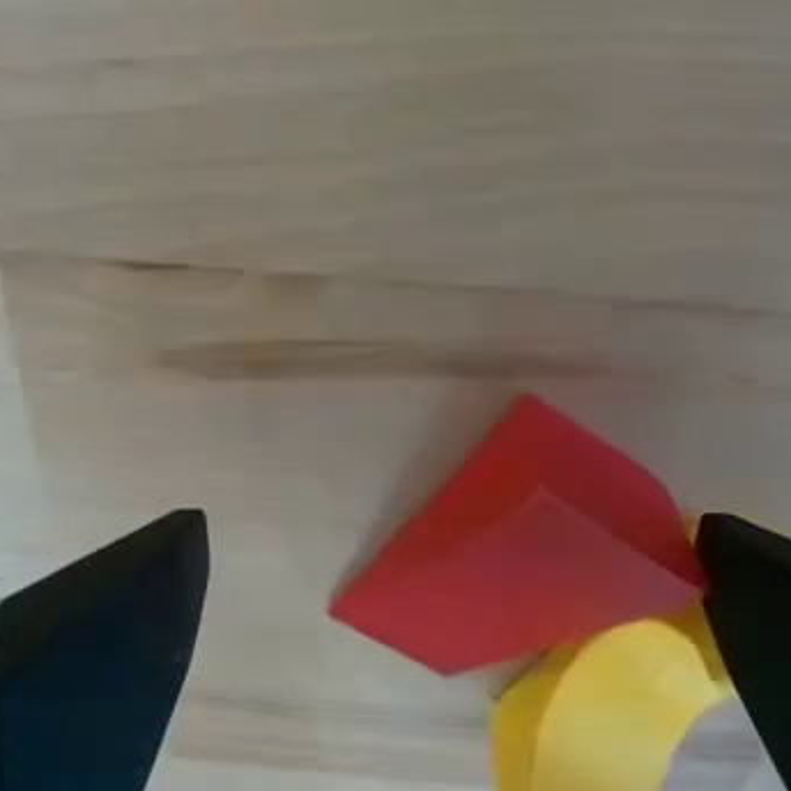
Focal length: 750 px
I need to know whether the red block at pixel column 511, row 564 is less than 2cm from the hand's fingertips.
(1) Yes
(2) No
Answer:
1
